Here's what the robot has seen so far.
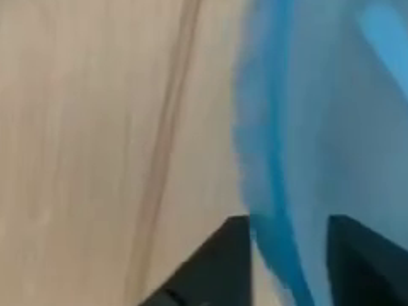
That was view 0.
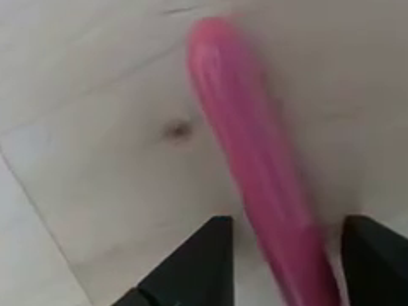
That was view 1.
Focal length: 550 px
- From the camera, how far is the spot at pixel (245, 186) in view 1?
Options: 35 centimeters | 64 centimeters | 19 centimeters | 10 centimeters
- 10 centimeters
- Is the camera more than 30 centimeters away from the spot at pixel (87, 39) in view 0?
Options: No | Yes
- No
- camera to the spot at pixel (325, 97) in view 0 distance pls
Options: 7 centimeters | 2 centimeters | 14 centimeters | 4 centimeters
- 14 centimeters
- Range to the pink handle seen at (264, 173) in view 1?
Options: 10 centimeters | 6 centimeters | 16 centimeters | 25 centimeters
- 10 centimeters
